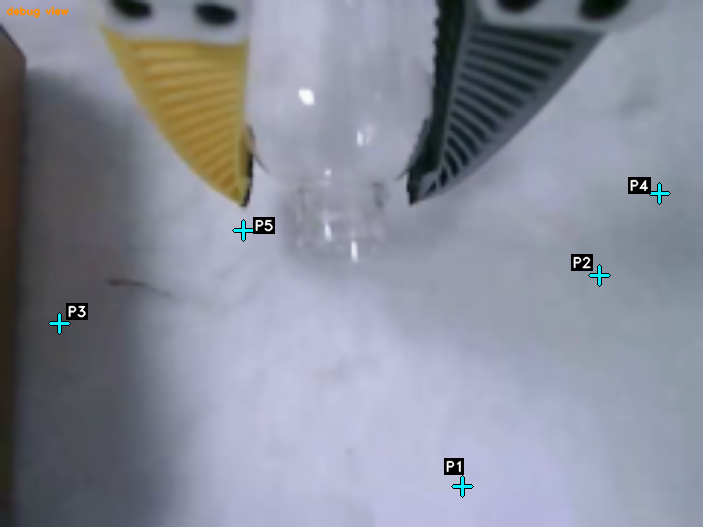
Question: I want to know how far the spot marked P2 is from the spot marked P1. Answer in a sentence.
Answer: The distance of the spot marked P2 from the spot marked P1 is about 6.5 centimeters.

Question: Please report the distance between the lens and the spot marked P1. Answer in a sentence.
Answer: The spot marked P1 is at a depth of 11.7 centimeters.

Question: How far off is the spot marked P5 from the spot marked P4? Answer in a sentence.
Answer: The actual distance between the spot marked P4 and the spot marked P5 is close to 11.5 centimeters.

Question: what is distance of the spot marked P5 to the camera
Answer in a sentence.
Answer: The distance from the camera to the spot marked P5 is 13.4 centimeters.

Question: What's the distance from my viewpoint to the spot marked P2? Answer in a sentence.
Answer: From where the picture was taken, the spot marked P2 is about 13.1 centimeters away.

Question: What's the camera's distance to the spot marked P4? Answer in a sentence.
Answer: Seen from the camera, the spot marked P4 lies at a depth of 13.7 centimeters.

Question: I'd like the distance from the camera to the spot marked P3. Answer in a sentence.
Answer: The distance from the camera to the spot marked P3 comes out to 12.7 centimeters.

